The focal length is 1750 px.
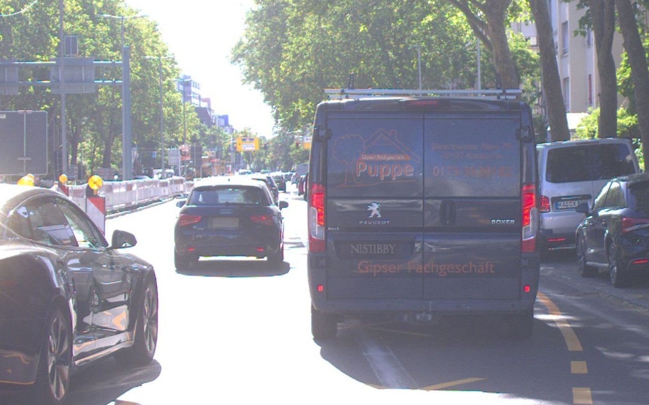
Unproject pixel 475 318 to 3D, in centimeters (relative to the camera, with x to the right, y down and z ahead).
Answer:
(126, 96, 1456)

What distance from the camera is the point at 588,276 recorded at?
976 inches

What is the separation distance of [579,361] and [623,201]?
9296mm

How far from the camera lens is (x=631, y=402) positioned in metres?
11.4

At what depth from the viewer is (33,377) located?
10001 mm

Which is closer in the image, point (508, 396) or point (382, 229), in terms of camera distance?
point (508, 396)

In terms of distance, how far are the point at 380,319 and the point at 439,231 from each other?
3.50 feet

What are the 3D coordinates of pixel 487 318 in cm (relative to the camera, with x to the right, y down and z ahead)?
(137, 97, 1463)

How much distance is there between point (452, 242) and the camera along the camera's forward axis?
14545 millimetres

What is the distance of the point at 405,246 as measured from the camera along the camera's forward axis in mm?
14697

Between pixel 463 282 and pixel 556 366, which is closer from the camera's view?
pixel 556 366

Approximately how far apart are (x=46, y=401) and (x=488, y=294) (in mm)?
5437

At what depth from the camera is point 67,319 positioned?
10.8 meters

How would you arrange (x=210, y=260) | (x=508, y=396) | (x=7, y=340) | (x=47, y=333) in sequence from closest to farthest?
(x=7, y=340) < (x=47, y=333) < (x=508, y=396) < (x=210, y=260)

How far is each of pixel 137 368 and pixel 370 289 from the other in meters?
2.34

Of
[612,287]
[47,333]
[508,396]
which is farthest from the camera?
[612,287]

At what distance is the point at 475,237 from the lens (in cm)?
1461

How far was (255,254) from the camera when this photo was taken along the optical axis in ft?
88.7

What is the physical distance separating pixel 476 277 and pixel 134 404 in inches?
169

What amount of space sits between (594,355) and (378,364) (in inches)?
75.2

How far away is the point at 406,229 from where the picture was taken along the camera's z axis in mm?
14724

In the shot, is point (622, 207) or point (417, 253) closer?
point (417, 253)

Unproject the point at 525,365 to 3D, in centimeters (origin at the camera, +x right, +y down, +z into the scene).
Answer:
(158, 128, 1368)
